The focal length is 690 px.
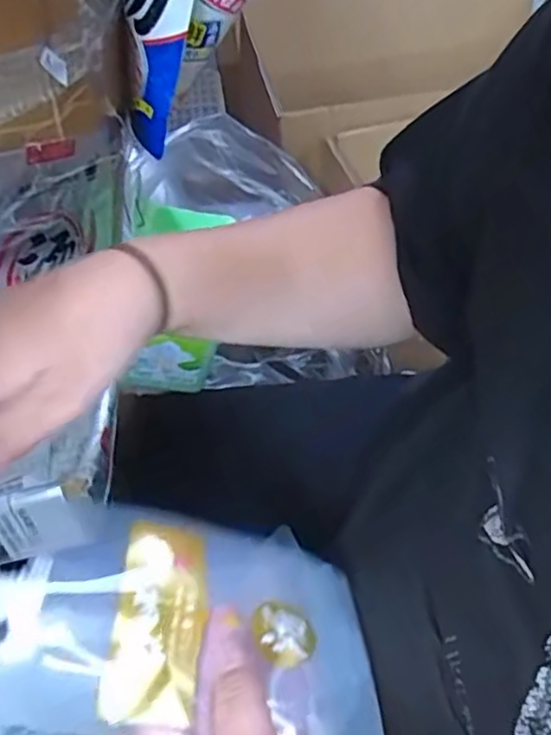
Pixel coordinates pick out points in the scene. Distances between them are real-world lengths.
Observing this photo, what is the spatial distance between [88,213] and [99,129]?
0.186 ft

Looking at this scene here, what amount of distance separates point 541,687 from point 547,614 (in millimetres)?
29

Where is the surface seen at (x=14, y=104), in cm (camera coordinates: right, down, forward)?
(-14.7, -14.9, 38.8)

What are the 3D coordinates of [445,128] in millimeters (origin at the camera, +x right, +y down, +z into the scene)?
(94, -132, 372)

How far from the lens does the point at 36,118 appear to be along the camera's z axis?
0.40 meters

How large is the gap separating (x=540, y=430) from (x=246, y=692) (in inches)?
6.39

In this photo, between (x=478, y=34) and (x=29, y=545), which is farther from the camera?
(x=478, y=34)

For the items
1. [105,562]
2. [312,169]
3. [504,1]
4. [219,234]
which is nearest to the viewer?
[219,234]

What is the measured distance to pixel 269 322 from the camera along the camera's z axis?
0.39 metres

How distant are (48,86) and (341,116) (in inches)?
22.61

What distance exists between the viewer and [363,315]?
423 mm

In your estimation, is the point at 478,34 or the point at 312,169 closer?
the point at 312,169

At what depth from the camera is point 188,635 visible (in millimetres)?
326

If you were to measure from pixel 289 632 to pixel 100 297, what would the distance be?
0.18m

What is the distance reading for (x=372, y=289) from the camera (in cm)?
41.8

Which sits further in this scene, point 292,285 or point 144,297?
point 292,285

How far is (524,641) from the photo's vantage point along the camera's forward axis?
28.3 cm

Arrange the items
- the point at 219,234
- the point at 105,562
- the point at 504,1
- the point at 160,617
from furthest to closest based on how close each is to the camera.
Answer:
the point at 504,1 > the point at 105,562 > the point at 219,234 > the point at 160,617

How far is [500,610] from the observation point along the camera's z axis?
0.978 ft

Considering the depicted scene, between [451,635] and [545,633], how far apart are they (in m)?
0.05

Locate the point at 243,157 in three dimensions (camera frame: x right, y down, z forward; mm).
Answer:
(-38, -253, 821)

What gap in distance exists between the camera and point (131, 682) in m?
0.31

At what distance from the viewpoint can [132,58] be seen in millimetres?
503
